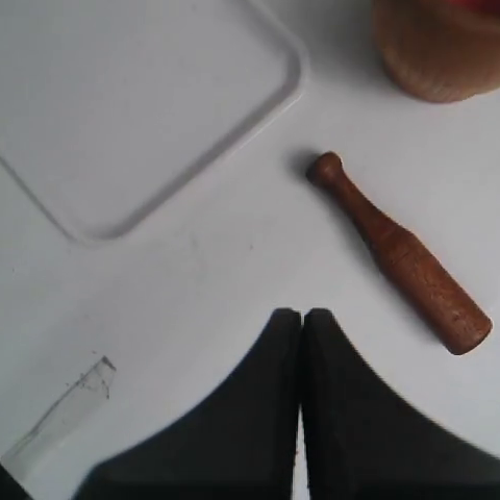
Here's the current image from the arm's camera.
Q: Is the tape to the right of the mortar or to the left of it, in the image?
A: left
Q: Relative to the photo, should the mortar be pushed down or up so it arrives at the pestle?
A: down
Q: If the tape near (61, 415) marks the destination, how far should the pestle near (400, 253) travel left/right, up/down and forward/back as the camera sees it?
A: left 8.2 inches, down 4.1 inches, forward 1.2 inches
